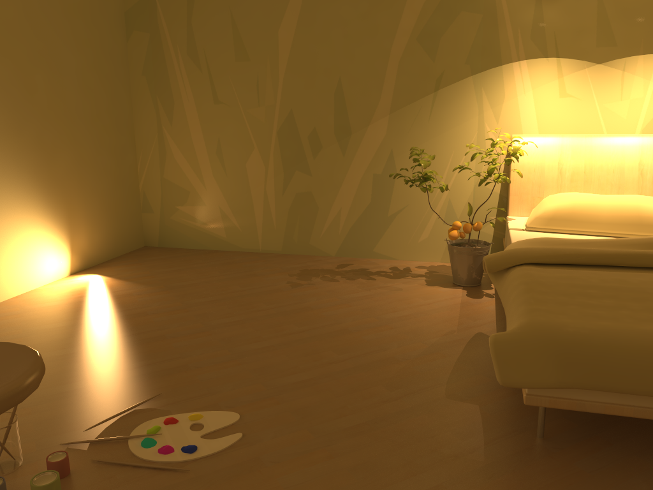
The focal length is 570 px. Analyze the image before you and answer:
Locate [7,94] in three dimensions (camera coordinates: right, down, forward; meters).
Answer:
(-1.83, -0.86, 3.25)

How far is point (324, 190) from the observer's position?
4133mm

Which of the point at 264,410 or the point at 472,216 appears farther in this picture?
the point at 472,216

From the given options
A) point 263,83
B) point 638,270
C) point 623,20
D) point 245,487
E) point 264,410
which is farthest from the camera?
point 263,83

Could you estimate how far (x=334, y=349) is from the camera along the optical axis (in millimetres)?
2555

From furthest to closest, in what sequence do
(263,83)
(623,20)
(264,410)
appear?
(263,83), (623,20), (264,410)

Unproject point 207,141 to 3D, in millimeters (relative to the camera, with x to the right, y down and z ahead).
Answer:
(-903, -787, 4293)

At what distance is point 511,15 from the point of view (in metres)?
3.56

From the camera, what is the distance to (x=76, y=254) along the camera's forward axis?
387cm

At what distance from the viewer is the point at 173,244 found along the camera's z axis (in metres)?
4.57

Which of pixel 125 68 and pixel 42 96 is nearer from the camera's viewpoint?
pixel 42 96

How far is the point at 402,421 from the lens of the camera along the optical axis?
195cm

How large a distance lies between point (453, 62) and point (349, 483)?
2.91 m

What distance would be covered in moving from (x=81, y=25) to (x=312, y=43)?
1.56m

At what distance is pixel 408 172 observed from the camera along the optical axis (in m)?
3.94

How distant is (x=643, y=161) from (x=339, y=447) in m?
2.73

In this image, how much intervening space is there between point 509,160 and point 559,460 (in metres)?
1.92

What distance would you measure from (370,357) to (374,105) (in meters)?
2.05

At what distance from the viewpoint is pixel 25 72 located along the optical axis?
3.37m

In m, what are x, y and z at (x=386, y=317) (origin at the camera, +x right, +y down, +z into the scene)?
(0.31, 0.38, 2.95)

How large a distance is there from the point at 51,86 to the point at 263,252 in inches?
71.9

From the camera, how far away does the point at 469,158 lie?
3.81 metres

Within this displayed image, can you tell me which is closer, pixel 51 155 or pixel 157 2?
pixel 51 155
